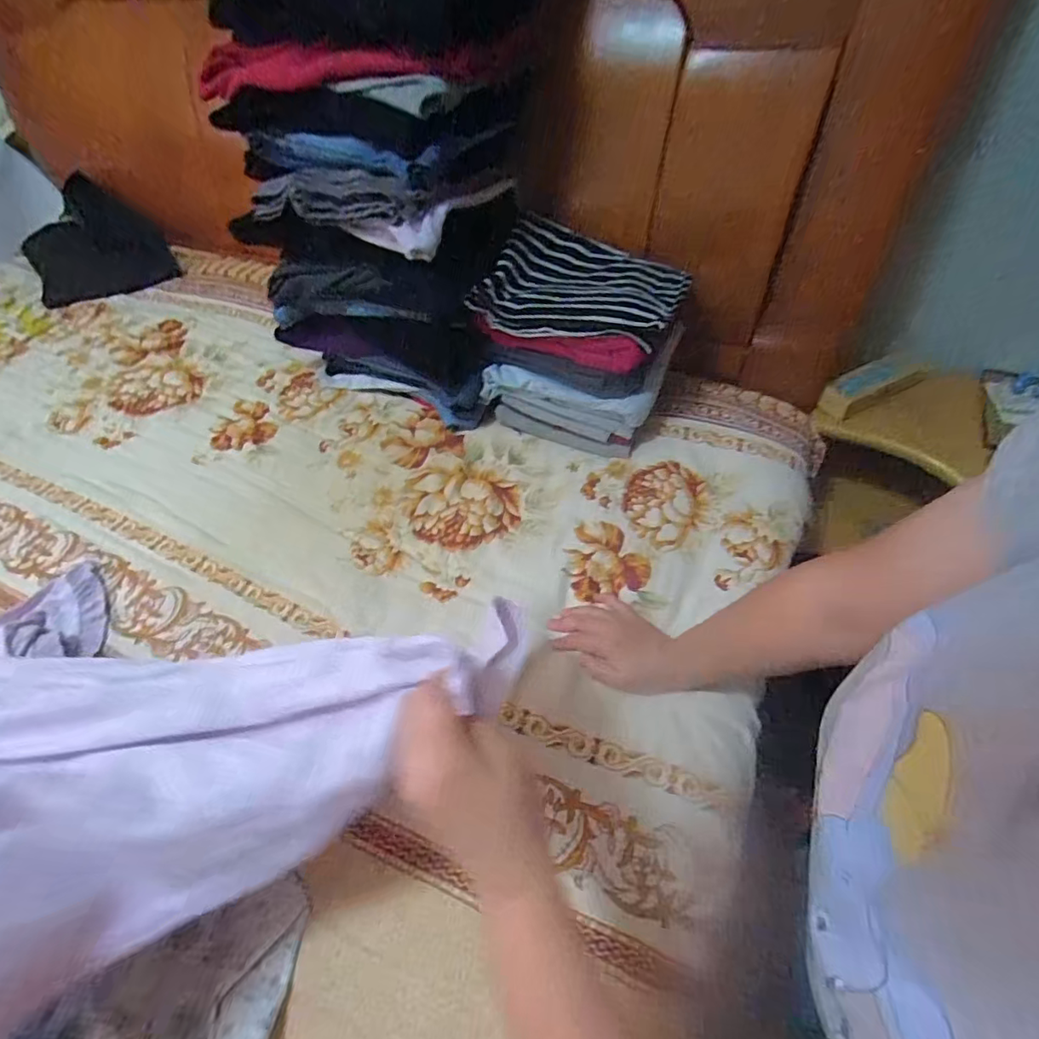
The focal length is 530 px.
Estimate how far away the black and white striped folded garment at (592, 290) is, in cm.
72.1
